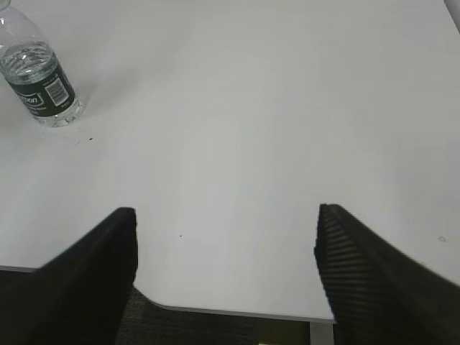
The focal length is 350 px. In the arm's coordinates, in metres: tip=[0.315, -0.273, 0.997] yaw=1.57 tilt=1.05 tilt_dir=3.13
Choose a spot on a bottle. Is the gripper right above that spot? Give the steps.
Bottle: pixel (39, 75)
Where the gripper would land: (222, 344)
Error right in the picture ≈ -0.202 m
Error up in the picture ≈ 0.261 m
Picture right, in the arm's axes = (cos(yaw), sin(yaw)) = (cos(1.57), sin(1.57)) = (0.001, 1.000)
Picture up, in the arm's axes = (-sin(yaw), cos(yaw)) = (-1.000, 0.001)
Move = error right × picture right + error up × picture up = -0.202 × (0.001, 1.000) + 0.261 × (-1.000, 0.001) = (-0.261, -0.202) m
Target = tip + move = (0.315, -0.273) + (-0.261, -0.202) = (0.054, -0.475) m
Distance to move = √((-0.261)² + (-0.202)²) = 0.330 m
Lined up (within 0.02 m)? 0.330 ≥ 0.02, so no
